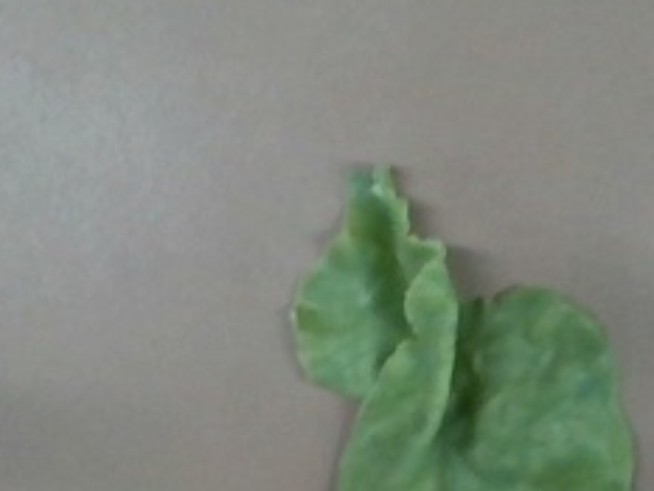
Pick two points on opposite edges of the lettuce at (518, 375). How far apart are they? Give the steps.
True size ≈ 7.8 cm
Opposite edges: (358, 411), (610, 355)
Size in pixels = √((610 − 358)² + (411 − 355)²) = 258 px
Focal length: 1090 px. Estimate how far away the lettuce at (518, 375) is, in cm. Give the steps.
Depth = focal length × true size ÷ size in pixels = 1090 × 7.8 ÷ 258 = 33.0 cm
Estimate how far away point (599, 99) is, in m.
0.330
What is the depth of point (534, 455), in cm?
33.1
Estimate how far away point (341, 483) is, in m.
0.338
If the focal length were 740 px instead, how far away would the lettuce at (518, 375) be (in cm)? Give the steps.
Depth = focal length × true size ÷ size in pixels = 740 × 7.8 ÷ 258 = 22.4 cm
